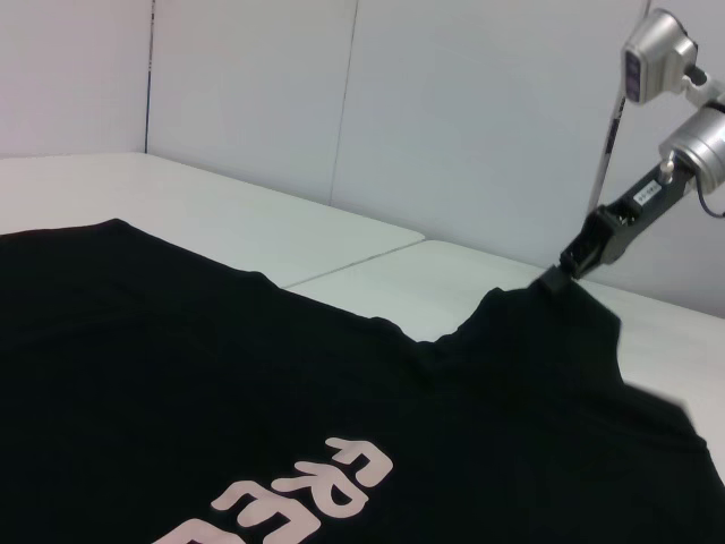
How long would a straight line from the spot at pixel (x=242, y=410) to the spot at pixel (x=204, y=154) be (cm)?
about 77.7 cm

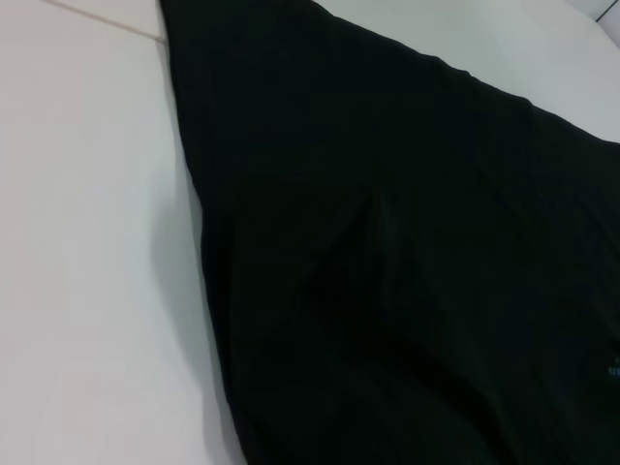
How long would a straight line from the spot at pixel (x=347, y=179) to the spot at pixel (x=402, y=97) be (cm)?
about 14.0 cm

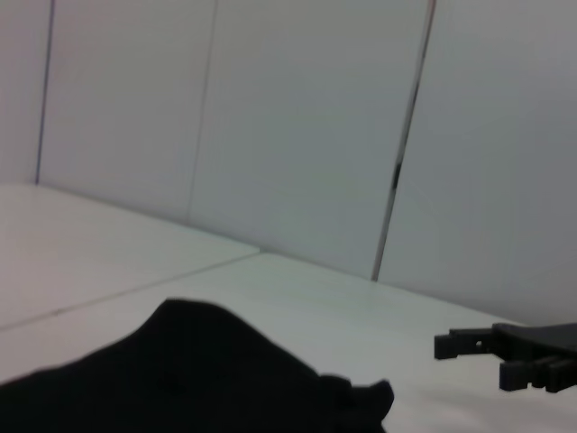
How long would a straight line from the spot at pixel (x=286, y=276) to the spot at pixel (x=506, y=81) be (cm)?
about 42.6 cm

